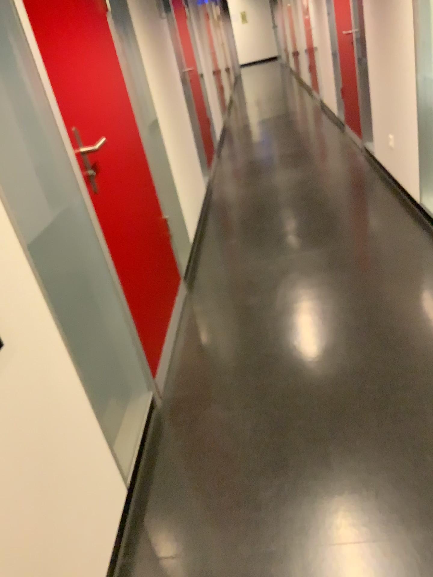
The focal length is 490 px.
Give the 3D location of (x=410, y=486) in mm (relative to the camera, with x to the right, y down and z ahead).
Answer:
(585, 614, 1460)

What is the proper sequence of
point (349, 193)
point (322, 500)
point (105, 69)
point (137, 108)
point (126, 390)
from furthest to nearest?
point (349, 193) → point (137, 108) → point (105, 69) → point (126, 390) → point (322, 500)

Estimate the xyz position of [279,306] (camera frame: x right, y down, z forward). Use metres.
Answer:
(0.34, 0.13, 2.55)

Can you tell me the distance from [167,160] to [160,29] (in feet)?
4.27

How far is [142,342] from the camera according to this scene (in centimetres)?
209

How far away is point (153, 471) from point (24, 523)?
2.50 feet

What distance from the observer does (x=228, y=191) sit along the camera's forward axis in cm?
451

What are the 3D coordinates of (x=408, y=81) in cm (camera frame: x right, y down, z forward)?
(111, -116, 280)

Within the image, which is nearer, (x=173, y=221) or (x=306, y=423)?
(x=306, y=423)

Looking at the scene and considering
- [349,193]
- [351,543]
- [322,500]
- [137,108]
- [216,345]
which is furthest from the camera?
[349,193]

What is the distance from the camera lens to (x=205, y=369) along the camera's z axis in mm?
2219

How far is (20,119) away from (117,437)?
112 cm

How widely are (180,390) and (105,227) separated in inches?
30.5

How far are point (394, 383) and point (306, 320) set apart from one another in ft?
2.00

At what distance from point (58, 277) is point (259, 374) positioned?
1041 millimetres

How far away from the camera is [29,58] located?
4.72 ft

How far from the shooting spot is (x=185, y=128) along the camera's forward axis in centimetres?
414

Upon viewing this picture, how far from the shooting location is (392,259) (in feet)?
8.98

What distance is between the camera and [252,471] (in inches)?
64.6

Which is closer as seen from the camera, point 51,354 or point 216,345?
point 51,354

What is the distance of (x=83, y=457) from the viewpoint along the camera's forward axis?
131 cm

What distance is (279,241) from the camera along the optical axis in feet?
10.9

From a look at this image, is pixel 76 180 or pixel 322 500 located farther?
pixel 76 180
